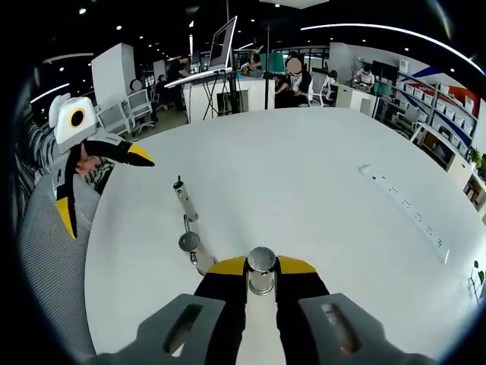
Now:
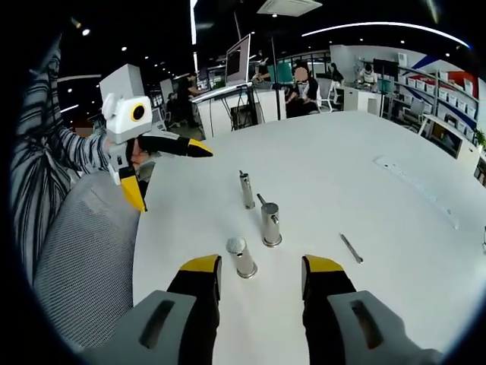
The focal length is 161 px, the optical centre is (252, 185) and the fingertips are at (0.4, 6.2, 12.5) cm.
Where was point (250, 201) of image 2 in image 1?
[191, 213]
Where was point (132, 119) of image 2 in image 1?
[71, 126]
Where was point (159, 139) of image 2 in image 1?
[101, 144]
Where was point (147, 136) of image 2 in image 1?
[91, 140]
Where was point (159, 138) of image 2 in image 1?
[101, 142]
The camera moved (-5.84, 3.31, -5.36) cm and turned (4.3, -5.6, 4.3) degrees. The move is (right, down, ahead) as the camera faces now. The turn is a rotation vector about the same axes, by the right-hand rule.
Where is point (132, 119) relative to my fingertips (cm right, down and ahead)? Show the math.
Match in image 1: (71, 126)
Lens distortion: too large to triangulate
Estimated depth: about 16.5 cm
Right of the camera: about -17.0 cm
Down from the camera: about -9.4 cm
Offset = (right, down, depth) - fingertips = (-17.0, -9.4, 16.5) - (0.4, 6.2, 12.5) = (-17.4, -15.6, 4.0) cm
Between the fingers? no
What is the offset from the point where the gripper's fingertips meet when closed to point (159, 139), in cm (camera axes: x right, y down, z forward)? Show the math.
Match in image 1: (101, 144)
Lens distortion: too large to triangulate
Estimated depth: about 22.4 cm
Right of the camera: about -15.4 cm
Down from the camera: about -7.6 cm
Offset = (right, down, depth) - fingertips = (-15.4, -7.6, 22.4) - (0.4, 6.2, 12.5) = (-15.8, -13.8, 9.9) cm
Between the fingers? no
